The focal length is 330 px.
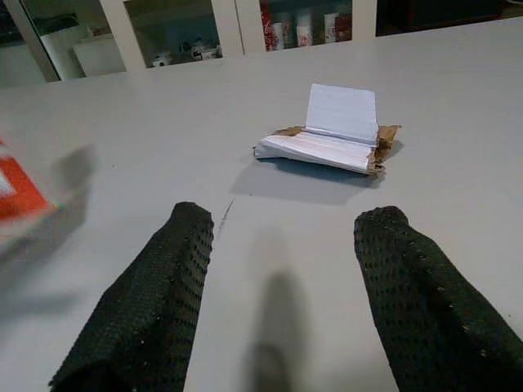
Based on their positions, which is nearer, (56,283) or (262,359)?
(262,359)

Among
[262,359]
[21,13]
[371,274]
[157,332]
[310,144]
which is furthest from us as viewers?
[21,13]

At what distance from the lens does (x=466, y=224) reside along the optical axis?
175mm

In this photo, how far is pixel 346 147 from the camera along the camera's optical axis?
232mm

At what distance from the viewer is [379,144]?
0.238 metres

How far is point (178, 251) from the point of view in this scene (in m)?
0.073

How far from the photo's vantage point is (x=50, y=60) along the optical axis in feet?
3.922

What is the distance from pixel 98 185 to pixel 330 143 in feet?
0.613

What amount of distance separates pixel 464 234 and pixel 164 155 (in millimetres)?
233

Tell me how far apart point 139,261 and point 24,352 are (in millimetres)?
134

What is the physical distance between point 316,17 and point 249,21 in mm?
177

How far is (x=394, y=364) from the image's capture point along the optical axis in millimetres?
77

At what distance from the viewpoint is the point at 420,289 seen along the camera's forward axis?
6.7 centimetres

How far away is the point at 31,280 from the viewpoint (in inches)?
7.61

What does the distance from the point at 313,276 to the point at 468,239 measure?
3.19 inches

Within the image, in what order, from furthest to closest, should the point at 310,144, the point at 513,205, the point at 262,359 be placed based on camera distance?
the point at 310,144
the point at 513,205
the point at 262,359

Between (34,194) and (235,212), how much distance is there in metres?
0.131

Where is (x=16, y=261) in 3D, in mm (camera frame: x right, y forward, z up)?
(-153, 208, -43)

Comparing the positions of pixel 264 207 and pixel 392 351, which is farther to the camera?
pixel 264 207

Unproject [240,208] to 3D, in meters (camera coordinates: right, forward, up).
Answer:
(-0.013, 0.217, -0.010)

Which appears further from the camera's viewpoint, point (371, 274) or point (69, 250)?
point (69, 250)

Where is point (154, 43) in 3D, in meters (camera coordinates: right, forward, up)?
(-0.294, 0.919, 0.418)

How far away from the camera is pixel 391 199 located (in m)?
0.205
